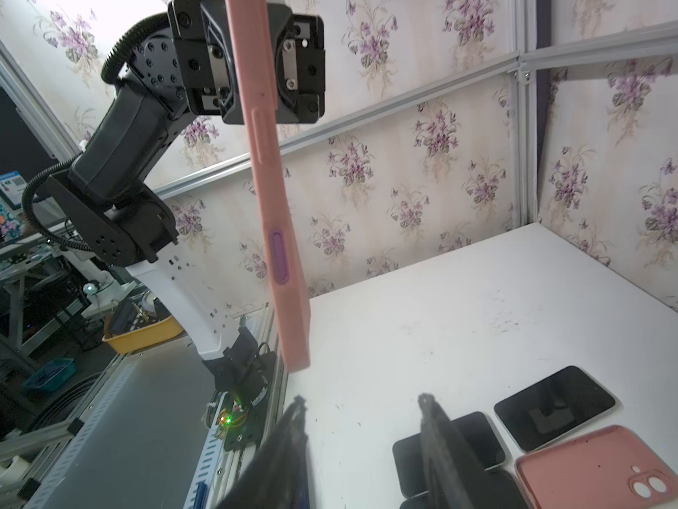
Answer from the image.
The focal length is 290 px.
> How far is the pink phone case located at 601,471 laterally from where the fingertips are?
My estimate is 29 cm right.
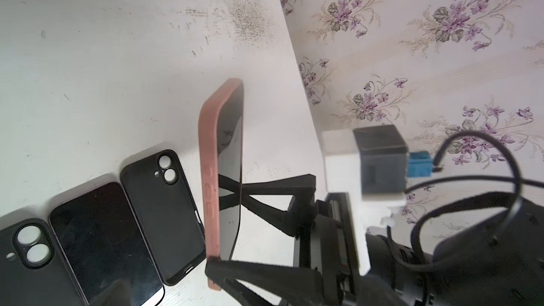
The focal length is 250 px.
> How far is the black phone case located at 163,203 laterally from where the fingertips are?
My estimate is 11 cm left.
